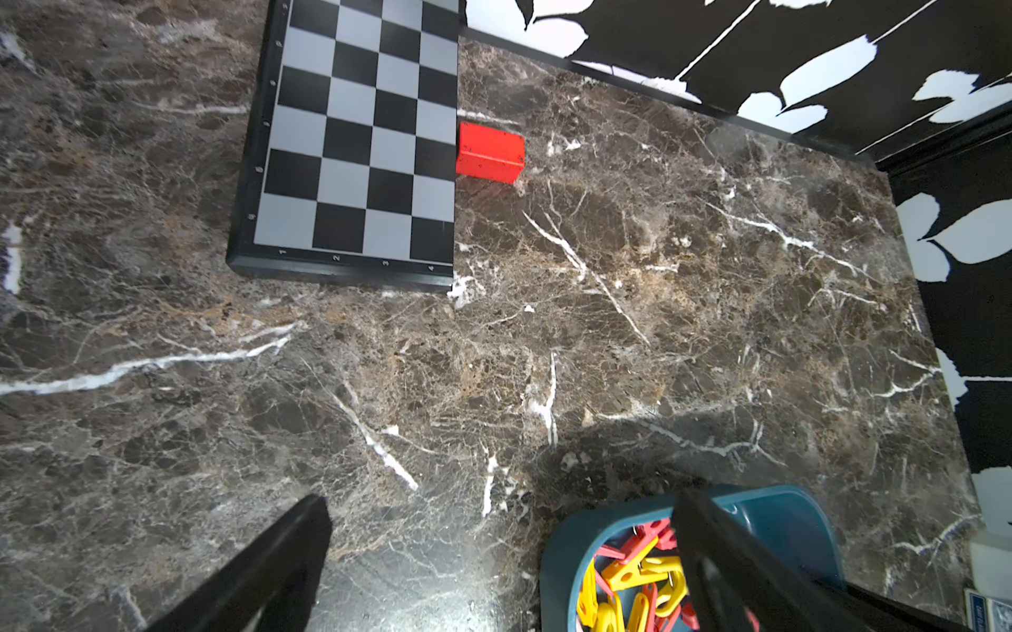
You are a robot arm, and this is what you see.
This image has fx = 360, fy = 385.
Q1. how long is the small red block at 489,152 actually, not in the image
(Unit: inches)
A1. approximately 2.3in

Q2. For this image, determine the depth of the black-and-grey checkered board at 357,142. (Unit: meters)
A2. approximately 0.259m

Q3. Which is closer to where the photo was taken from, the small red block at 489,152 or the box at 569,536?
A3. the box

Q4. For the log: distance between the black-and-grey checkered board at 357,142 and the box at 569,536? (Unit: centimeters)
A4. approximately 30.3cm

